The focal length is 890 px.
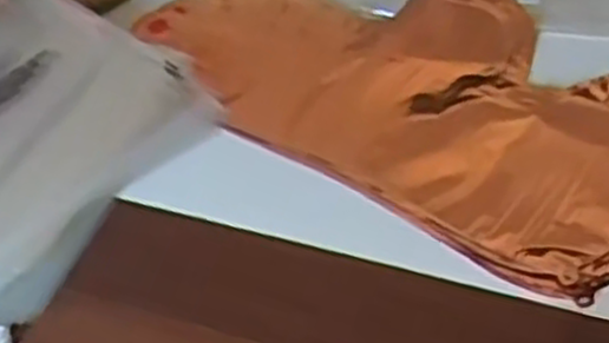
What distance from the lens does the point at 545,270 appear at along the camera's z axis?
0.517 meters

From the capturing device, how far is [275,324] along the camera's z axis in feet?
1.733

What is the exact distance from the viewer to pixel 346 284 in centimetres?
53.3

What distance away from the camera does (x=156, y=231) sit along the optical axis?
590mm

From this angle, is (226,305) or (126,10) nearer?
(226,305)

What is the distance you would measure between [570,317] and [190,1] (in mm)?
403

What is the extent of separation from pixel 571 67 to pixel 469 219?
0.188 metres

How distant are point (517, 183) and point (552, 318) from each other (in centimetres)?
10.1

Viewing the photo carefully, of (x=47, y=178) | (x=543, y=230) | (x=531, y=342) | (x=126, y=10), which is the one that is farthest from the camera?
(x=126, y=10)

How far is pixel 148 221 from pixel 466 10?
292 millimetres

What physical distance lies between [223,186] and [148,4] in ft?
0.714

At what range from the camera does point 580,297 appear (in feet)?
1.634

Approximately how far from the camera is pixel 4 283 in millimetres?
563

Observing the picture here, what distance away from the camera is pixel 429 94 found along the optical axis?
0.643 meters

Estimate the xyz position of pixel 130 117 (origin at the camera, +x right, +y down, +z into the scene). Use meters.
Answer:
(-0.116, -0.037, 0.642)

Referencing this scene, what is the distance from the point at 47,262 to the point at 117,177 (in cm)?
7.3

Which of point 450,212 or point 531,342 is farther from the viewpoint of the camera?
point 450,212

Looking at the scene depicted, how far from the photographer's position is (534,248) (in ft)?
1.740

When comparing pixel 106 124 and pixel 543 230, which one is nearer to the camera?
pixel 543 230

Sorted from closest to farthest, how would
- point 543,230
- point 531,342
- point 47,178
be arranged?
point 531,342 → point 543,230 → point 47,178

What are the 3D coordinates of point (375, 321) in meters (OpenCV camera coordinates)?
(0.041, 0.086, 0.513)

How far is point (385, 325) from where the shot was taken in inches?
20.06

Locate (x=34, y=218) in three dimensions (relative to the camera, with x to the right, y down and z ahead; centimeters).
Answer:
(-16.3, 2.9, 58.8)
